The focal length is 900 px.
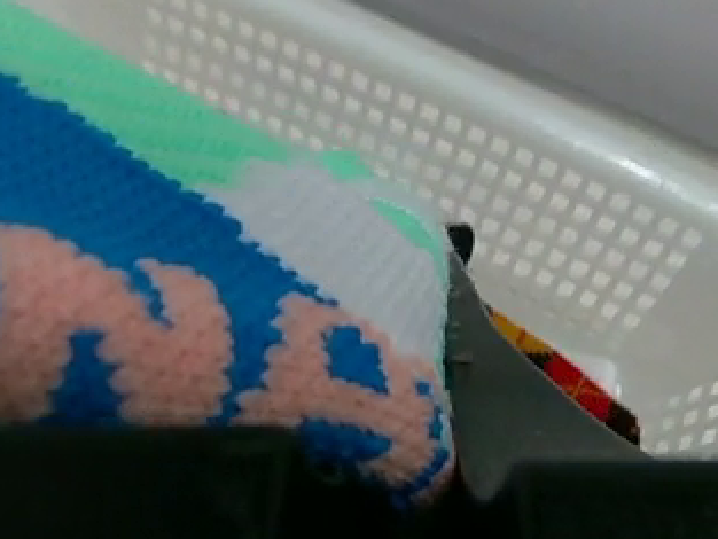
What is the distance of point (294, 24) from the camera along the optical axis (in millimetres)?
352

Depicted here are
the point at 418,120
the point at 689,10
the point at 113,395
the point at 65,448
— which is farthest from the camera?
the point at 689,10

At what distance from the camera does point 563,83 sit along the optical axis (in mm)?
523

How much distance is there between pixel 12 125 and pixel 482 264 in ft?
1.119

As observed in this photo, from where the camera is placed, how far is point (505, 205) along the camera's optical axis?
1.231 ft

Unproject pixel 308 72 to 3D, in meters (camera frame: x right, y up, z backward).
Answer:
(-0.021, 0.081, -0.366)

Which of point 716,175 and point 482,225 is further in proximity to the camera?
point 716,175

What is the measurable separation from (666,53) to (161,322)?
0.476m

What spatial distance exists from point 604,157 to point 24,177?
299mm

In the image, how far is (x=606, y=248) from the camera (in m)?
0.367

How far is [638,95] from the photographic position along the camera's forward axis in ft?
1.704

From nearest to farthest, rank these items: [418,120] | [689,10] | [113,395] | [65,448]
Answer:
[65,448]
[113,395]
[418,120]
[689,10]

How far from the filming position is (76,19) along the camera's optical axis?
14.76 inches

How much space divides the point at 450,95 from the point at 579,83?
8.07 inches

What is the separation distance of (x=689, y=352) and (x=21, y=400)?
345mm

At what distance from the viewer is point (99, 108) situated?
0.244 feet

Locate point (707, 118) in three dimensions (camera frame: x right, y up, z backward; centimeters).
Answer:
(20.5, 8.8, -50.9)

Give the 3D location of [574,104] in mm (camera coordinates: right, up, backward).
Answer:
(127, 97, -513)

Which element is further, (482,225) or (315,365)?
(482,225)

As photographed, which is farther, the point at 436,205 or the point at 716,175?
the point at 716,175

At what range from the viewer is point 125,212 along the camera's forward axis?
0.227ft

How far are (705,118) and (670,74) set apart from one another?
3.7 centimetres

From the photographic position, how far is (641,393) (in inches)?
15.32
